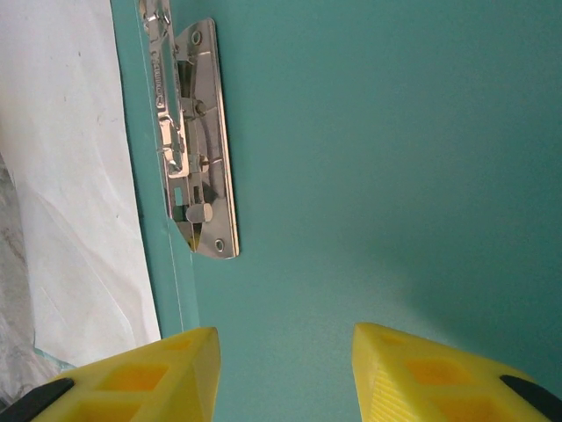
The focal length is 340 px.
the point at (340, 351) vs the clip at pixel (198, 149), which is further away the clip at pixel (198, 149)
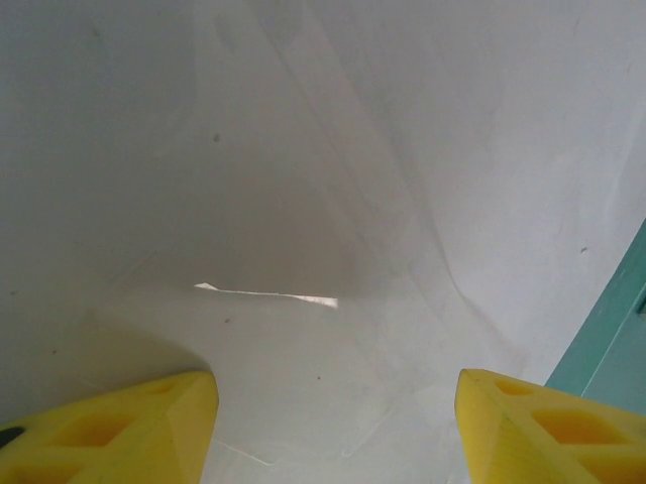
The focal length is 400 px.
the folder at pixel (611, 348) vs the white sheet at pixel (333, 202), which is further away the folder
